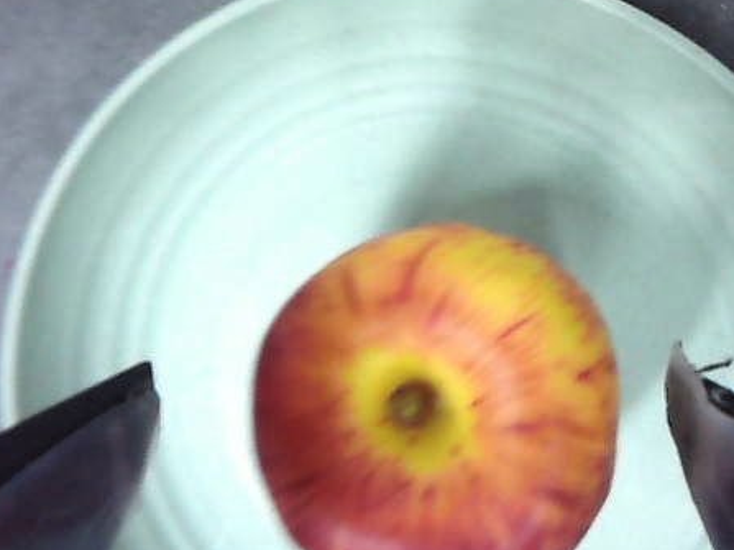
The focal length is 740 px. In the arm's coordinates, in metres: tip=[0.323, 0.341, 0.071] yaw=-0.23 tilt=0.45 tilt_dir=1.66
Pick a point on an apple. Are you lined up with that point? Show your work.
Apple: at (437, 409)
Going straight down, the gripper lands at: (417, 383)
Offset right in the image ≈ 0.005 m
Offset up in the image ≈ -0.002 m
Image right, in the arm's axes = (cos(yaw), sin(yaw)) = (cos(-0.23), sin(-0.23)) = (0.974, -0.228)
Image up, in the arm's axes = (-sin(yaw), cos(yaw)) = (0.228, 0.974)
Move = offset right * image right + offset up * image up = 0.005 * (0.974, -0.228) + (-0.002) * (0.228, 0.974) = (0.004, -0.003) m
Goal = tip + move = (0.323, 0.341) + (0.004, -0.003) = (0.327, 0.338) m
Distance to move = sqrt(0.004^2 + (-0.003)^2) = 0.005 m
Lined up (within 0.02 m)? 0.005 < 0.02, so yes
